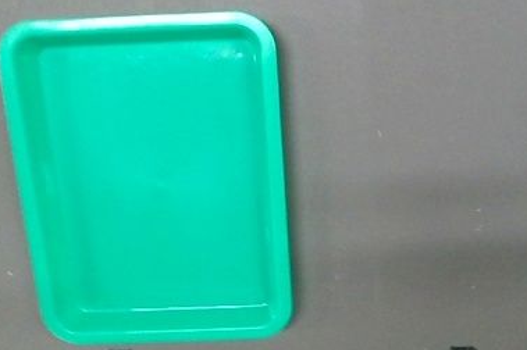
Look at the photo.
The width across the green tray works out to 26.3 centimetres.
